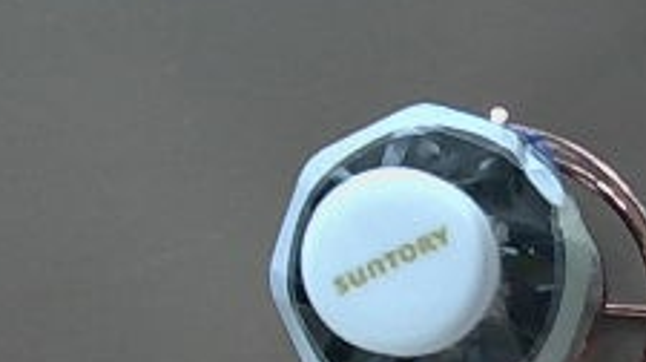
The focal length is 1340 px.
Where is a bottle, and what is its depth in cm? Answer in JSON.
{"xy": [437, 265], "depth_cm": 22.2}
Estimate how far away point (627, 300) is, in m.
0.42
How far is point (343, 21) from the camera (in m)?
0.42
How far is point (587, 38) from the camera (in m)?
0.42
